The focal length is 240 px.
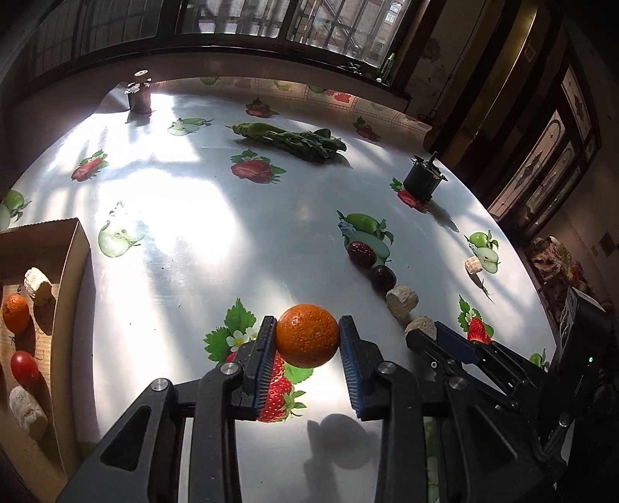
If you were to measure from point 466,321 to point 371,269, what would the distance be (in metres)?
0.143

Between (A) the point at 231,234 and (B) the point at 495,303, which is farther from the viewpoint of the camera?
(B) the point at 495,303

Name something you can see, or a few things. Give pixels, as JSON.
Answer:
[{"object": "cardboard box", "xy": [69, 271]}, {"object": "red tomato", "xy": [25, 368]}]

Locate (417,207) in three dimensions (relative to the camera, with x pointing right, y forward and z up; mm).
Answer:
(185, 366, 90)

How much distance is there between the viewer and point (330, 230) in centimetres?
26.2

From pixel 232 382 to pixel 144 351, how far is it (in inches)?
4.45

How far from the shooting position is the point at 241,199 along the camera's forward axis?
25.3 centimetres

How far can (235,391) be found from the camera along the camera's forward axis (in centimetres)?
7.0

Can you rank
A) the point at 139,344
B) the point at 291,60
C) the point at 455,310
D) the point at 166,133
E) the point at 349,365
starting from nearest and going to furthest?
the point at 349,365 → the point at 139,344 → the point at 455,310 → the point at 166,133 → the point at 291,60

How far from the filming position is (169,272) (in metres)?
0.176

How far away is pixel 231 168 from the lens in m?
0.286

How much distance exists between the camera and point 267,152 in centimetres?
33.4

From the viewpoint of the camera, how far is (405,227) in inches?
12.36

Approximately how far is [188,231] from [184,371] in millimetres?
129

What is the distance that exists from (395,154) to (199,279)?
51.3cm

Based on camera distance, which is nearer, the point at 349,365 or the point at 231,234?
the point at 349,365

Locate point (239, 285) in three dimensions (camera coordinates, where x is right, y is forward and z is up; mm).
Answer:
(-57, 190, -20)

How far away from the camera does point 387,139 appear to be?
54.6 cm
